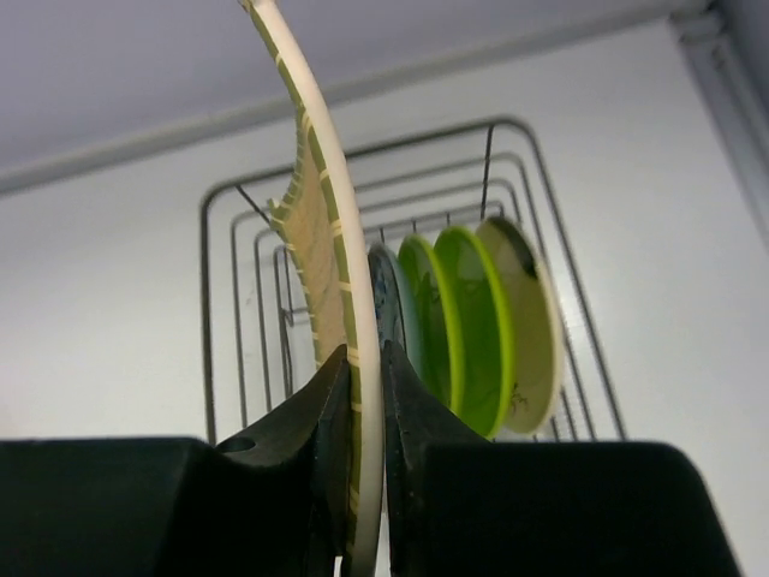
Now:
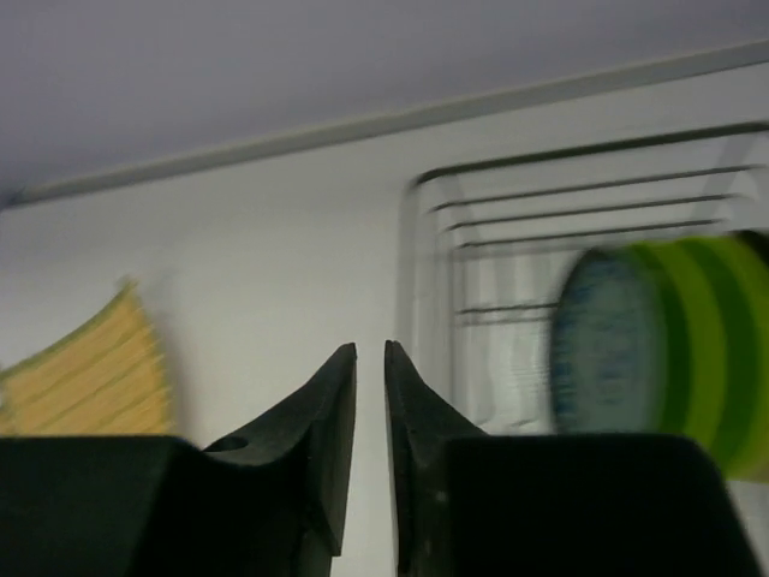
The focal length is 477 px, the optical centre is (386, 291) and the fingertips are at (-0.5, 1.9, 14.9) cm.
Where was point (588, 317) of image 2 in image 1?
[387, 307]
